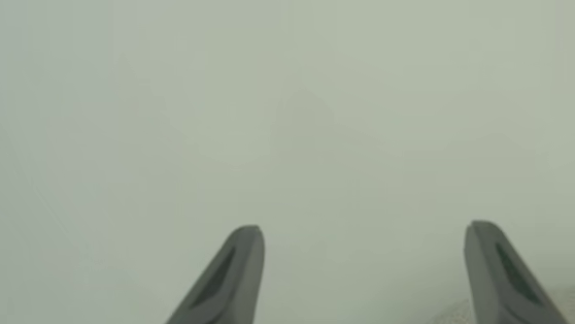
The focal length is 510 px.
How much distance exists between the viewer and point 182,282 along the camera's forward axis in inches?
17.95

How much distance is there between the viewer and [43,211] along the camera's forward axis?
0.44m

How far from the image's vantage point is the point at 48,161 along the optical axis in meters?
0.42

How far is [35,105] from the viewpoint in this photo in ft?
1.35

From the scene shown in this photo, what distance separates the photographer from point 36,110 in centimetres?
41.4

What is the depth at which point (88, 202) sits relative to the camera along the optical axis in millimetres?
435
